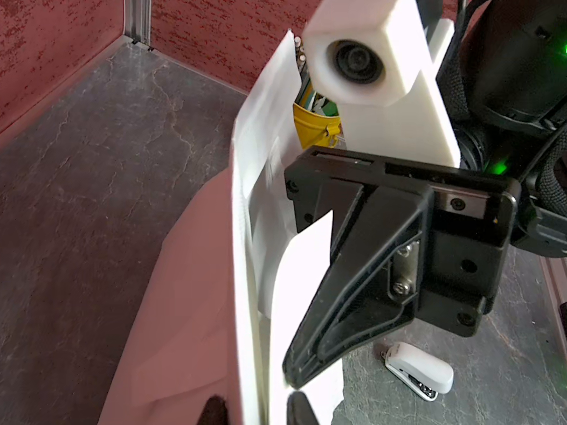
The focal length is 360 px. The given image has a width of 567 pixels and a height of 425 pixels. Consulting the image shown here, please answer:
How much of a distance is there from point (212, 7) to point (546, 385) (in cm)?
66.8

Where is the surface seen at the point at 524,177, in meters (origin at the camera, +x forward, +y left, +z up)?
(0.218, -0.136, 0.019)

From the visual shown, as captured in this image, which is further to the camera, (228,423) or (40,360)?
(40,360)

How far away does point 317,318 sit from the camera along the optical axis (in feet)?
0.451

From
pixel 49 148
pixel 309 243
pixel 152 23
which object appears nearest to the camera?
pixel 309 243

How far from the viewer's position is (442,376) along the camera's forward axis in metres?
0.365

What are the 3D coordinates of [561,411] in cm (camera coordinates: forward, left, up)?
(43.7, -31.1, -20.9)

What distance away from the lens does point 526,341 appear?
479mm

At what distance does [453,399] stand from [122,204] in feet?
1.333

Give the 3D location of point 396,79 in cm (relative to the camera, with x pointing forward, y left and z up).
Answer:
(11.9, -3.6, 4.0)

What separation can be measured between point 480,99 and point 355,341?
13.3 cm

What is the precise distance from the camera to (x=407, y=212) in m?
0.149

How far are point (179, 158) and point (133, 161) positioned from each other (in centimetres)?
5.6

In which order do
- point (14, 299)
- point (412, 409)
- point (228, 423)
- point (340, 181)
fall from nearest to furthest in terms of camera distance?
point (228, 423), point (340, 181), point (14, 299), point (412, 409)

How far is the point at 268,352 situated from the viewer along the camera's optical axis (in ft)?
0.385

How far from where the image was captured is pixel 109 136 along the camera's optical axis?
0.443 meters

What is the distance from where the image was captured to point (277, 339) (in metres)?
0.122

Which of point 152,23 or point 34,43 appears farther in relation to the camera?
point 152,23

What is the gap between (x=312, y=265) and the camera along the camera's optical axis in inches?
5.33

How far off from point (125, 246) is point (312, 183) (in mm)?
264

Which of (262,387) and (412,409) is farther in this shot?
(412,409)

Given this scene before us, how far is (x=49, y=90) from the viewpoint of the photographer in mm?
464

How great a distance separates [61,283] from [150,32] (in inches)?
18.57
